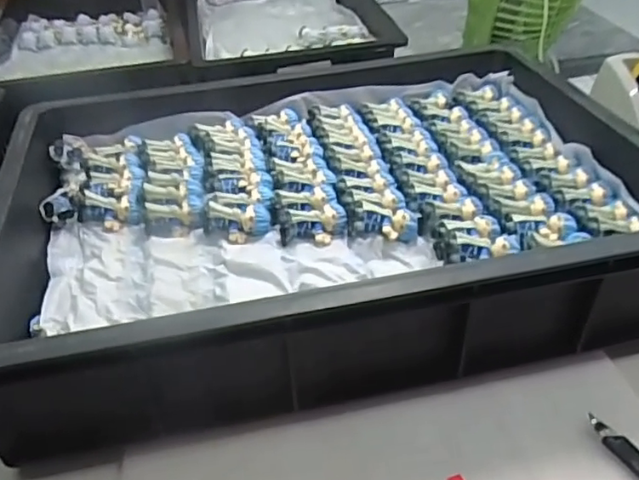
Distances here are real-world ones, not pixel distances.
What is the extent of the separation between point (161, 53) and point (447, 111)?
22.21 inches

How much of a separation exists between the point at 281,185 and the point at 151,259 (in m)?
0.15

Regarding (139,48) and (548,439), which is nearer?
(548,439)

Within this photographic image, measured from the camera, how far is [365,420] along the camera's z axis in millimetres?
447

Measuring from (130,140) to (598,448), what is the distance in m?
0.56

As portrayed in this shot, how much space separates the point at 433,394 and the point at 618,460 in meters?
0.14

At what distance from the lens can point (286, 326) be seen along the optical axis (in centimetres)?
37.5

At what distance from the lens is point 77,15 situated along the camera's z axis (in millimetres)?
1075

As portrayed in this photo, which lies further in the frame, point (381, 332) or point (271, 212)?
point (271, 212)

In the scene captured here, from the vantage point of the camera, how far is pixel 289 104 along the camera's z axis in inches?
27.21

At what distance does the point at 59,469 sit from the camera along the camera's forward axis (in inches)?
16.22

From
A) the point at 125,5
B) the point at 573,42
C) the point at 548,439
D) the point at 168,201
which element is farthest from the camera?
the point at 125,5

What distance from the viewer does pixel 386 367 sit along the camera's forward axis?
1.492 feet

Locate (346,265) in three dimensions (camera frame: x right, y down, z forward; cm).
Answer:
(2.3, 2.4, 49.9)

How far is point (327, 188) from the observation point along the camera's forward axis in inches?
21.69

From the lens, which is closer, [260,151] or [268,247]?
[268,247]

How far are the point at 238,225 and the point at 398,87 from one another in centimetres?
31.6

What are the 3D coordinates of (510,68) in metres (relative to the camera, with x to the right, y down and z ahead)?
(0.228, -0.204, 0.709)

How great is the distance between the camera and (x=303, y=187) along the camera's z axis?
56.2 cm

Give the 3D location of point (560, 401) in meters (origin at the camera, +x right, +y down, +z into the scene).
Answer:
(0.191, 0.129, 0.448)

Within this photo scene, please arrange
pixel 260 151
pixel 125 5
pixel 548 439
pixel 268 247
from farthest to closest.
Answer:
1. pixel 125 5
2. pixel 260 151
3. pixel 268 247
4. pixel 548 439

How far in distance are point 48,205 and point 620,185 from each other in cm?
54.7

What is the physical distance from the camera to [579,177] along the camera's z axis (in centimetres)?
56.7
